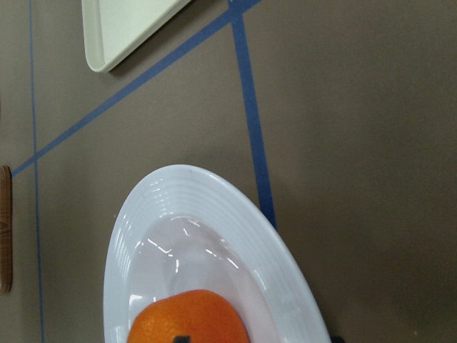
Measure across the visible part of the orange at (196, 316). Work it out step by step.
Actual size ~ 5.8 cm
Edge pixels: (137, 316), (238, 316)
Size in the image = 238 - 137 = 101 px
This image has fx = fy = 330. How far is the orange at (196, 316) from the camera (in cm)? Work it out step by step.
Distance from the camera = focal length * actual size / size in the image = 330 * 5.8 / 101 = 19.0 cm
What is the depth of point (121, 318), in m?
0.25
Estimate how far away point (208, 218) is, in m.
0.19
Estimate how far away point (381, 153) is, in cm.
15.9
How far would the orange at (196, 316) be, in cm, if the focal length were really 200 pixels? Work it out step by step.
Distance from the camera = focal length * actual size / size in the image = 200 * 5.8 / 101 = 11.5 cm
